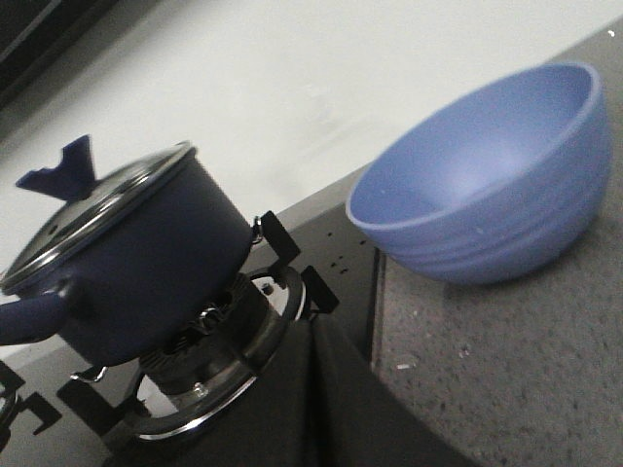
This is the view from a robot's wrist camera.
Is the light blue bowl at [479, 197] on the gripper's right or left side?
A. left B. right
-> B. right
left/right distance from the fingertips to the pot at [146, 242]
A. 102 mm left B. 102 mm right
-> A. 102 mm left
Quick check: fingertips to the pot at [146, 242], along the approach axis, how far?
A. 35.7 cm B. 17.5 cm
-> B. 17.5 cm
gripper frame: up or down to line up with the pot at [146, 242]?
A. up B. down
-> B. down
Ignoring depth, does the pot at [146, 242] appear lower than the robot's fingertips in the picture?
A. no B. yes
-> A. no
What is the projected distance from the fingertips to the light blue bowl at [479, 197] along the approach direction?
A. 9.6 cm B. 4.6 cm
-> A. 9.6 cm
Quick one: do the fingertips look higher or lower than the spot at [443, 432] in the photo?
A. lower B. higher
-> B. higher
